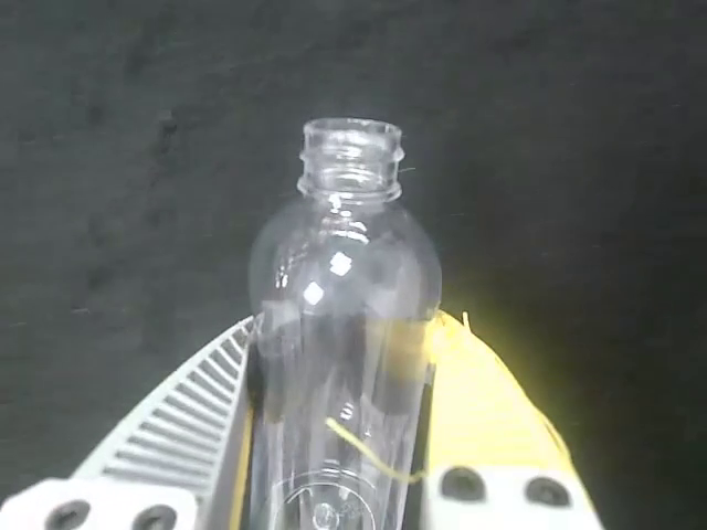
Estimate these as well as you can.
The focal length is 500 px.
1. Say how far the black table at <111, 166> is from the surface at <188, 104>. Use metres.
It's about 0.034 m.
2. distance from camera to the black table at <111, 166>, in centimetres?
Estimated at 17.4 cm.
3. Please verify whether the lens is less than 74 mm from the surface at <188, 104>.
No.
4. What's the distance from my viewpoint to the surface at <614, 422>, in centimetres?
I'd say 17.1 cm.
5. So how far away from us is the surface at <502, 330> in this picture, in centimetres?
Its depth is about 17.1 cm.
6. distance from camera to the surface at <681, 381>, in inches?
The camera is 6.6 in from the surface at <681, 381>.
